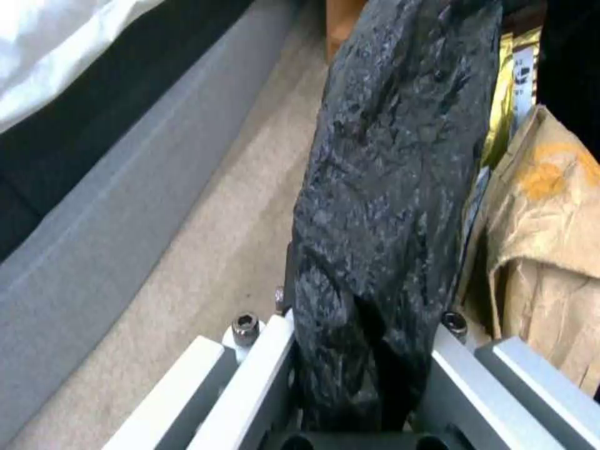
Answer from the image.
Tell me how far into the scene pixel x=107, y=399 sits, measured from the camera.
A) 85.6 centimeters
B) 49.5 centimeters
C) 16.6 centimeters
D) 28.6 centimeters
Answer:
B
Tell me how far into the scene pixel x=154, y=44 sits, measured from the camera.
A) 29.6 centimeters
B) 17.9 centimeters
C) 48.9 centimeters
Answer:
C
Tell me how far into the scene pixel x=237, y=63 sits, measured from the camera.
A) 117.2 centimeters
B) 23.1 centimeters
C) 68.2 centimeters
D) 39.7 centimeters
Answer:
C
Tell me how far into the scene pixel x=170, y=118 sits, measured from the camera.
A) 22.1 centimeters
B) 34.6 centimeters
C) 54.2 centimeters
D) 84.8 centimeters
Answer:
C
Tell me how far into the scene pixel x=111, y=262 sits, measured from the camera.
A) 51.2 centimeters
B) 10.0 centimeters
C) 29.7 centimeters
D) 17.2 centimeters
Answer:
A
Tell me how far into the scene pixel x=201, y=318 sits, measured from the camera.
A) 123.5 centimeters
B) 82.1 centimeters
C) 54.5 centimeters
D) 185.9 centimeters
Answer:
C
